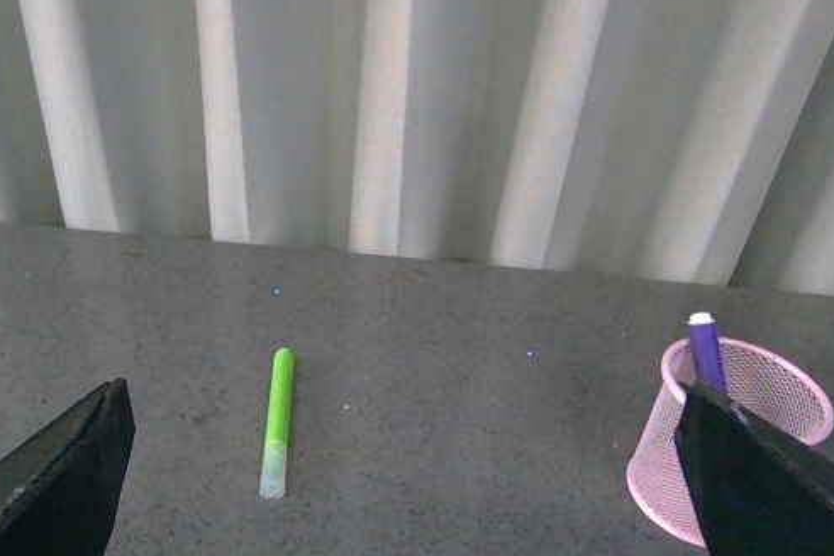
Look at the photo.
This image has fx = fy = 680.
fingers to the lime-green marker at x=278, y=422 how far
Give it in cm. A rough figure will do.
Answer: The gap is 38 centimeters.
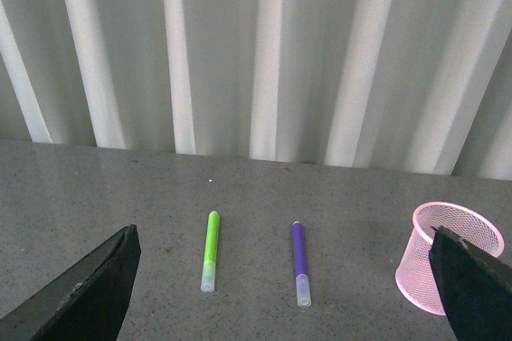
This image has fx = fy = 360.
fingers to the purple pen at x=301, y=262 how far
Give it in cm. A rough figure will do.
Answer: The gap is 38 centimeters.
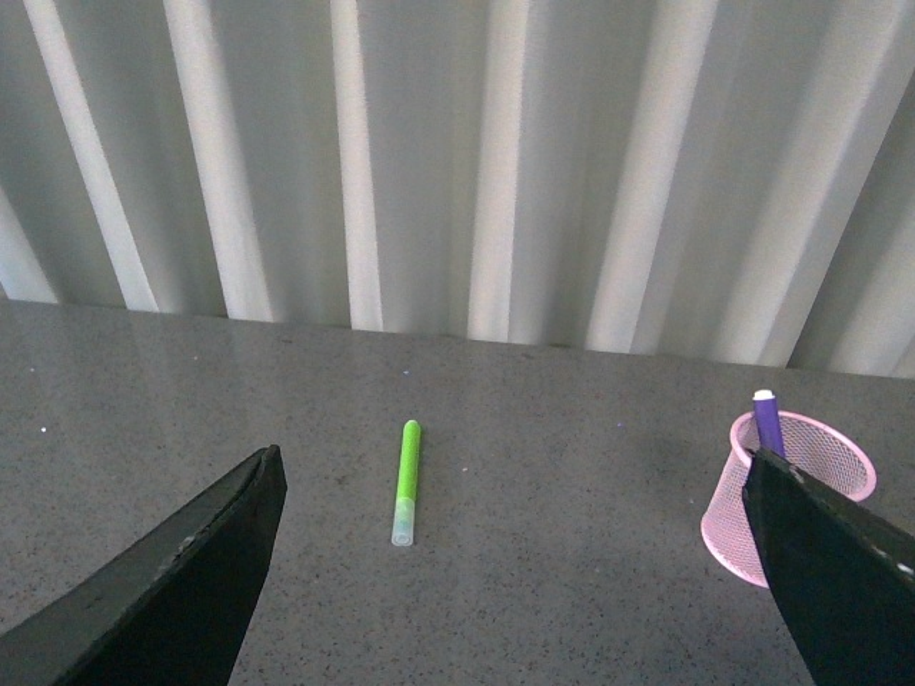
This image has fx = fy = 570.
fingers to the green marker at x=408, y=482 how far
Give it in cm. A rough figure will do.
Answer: The gap is 38 centimeters.
